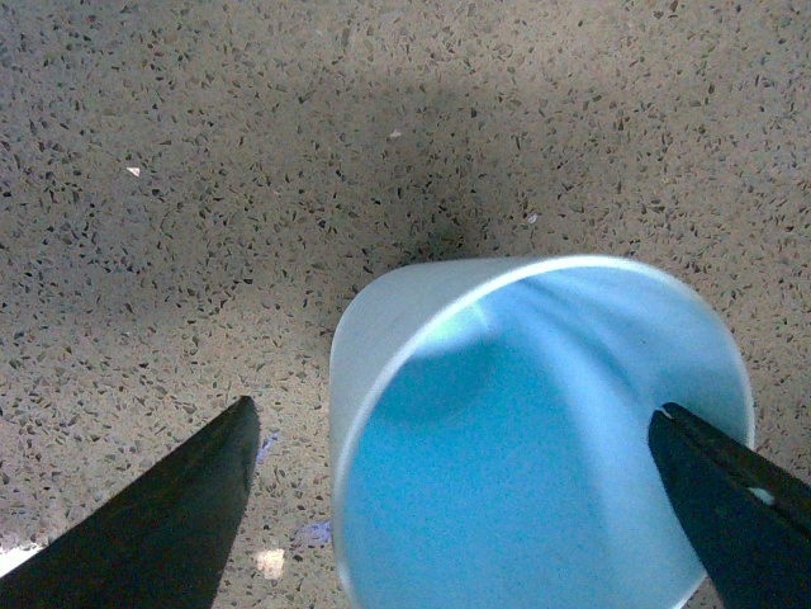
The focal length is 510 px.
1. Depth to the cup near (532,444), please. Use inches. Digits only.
5.5
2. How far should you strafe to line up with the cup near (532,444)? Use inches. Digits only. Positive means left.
-1.0
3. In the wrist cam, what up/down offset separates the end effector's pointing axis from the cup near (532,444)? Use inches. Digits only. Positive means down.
1.2
